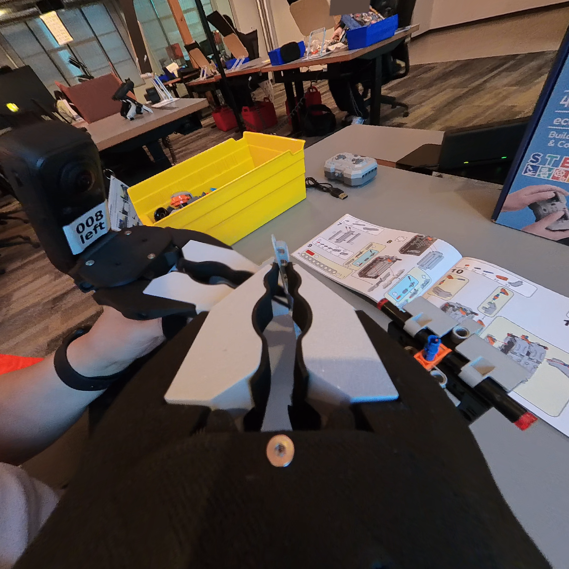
**Question:** Is the spot at (567, 12) or is the spot at (441, 551) the farther one from the camera?
**Answer:** the spot at (567, 12)

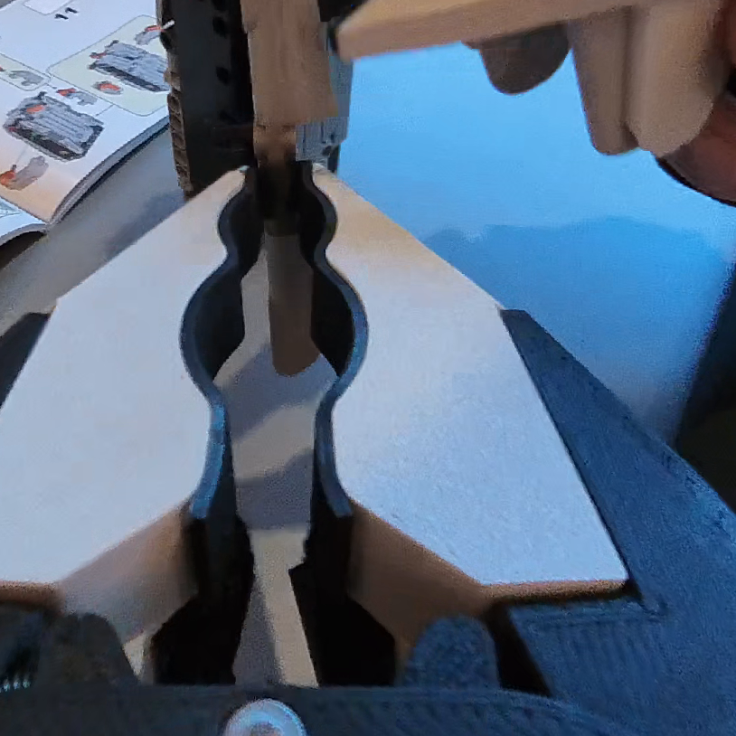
**Question:** Is the spot at (417, 408) or is the spot at (662, 723) the farther one from the camera?
**Answer:** the spot at (417, 408)

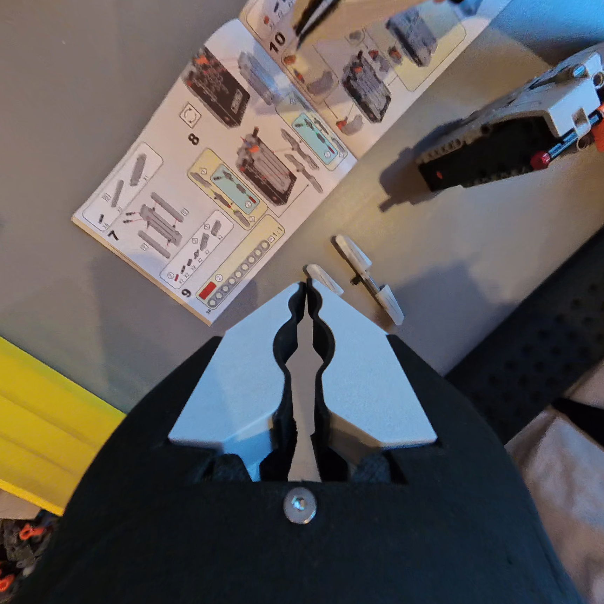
**Question:** Is the spot at (476, 278) or is the spot at (259, 358) the farther one from the camera?
**Answer:** the spot at (476, 278)

